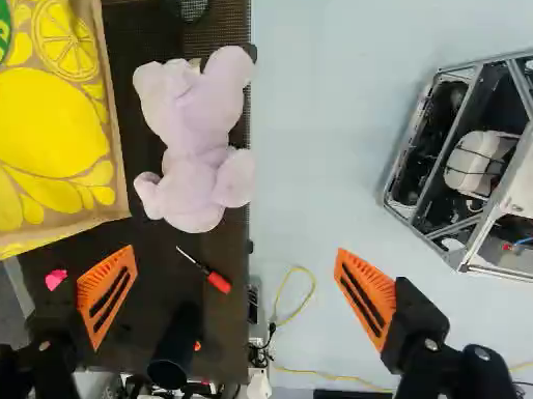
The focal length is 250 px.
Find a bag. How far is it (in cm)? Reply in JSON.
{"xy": [28, 140], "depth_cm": 39.5}
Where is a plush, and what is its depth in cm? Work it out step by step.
Pixel: (194, 144)
Edge pixels: (193, 63), (193, 232)
Apparent size = 232 - 63 = 169 px
True size: about 24.1 cm
Distance = focal length * true size / apparent size = 250 * 24.1 / 169 = 35.7 cm
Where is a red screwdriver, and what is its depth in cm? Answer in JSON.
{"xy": [218, 282], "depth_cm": 60.0}
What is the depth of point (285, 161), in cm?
114.0
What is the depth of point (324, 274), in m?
1.323
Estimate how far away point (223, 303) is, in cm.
64.2
